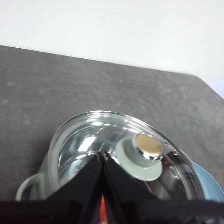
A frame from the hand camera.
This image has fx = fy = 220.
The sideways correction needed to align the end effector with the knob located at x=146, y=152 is 0.05 m right.
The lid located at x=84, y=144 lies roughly 0.25 m from the fingertips.
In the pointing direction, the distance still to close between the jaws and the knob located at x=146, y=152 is 0.13 m.
